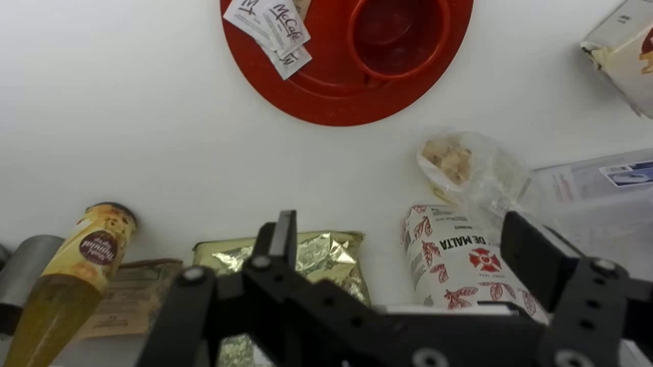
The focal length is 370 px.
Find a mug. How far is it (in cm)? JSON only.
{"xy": [398, 28], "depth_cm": 41.9}
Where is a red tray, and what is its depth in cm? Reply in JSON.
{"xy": [329, 96], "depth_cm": 45.8}
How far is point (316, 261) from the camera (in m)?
0.60
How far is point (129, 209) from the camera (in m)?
0.58
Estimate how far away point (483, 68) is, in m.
0.45
